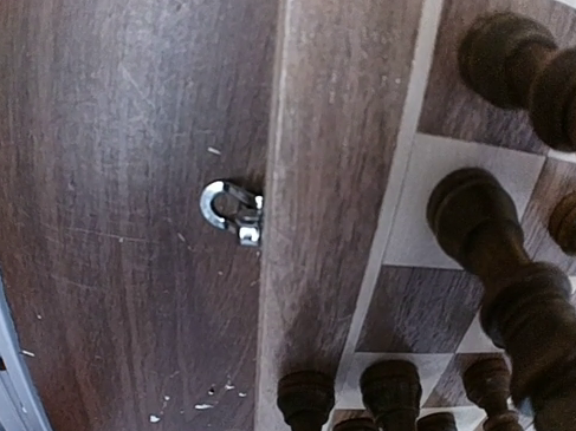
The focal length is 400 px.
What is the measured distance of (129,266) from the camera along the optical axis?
4.70 inches

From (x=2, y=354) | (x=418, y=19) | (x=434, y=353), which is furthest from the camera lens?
(x=2, y=354)

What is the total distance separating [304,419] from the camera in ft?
0.323

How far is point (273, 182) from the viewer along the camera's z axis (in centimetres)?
7.6

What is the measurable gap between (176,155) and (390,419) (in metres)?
0.089

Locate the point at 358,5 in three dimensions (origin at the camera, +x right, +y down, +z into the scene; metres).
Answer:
(0.011, -0.034, 0.057)

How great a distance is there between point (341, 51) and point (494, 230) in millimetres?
39

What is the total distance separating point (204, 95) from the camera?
0.297 ft

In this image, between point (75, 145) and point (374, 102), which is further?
point (75, 145)

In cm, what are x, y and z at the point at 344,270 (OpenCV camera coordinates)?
(1.2, 1.2, 8.7)

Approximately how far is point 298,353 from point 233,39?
0.262 feet

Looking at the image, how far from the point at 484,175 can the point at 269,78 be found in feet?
0.168

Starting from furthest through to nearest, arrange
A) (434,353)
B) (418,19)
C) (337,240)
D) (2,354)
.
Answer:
(2,354), (434,353), (337,240), (418,19)

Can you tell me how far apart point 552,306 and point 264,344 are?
0.241 ft

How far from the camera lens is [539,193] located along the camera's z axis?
7.4 cm

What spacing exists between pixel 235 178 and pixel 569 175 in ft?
0.263

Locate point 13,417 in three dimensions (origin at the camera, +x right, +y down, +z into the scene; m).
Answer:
(-0.174, 0.125, 0.189)

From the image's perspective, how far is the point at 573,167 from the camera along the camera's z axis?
0.231 ft

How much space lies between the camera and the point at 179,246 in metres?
0.115

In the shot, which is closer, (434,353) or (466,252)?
(466,252)

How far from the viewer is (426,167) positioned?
7.3 centimetres

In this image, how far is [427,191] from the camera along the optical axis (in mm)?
76

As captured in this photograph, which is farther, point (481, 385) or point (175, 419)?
point (175, 419)
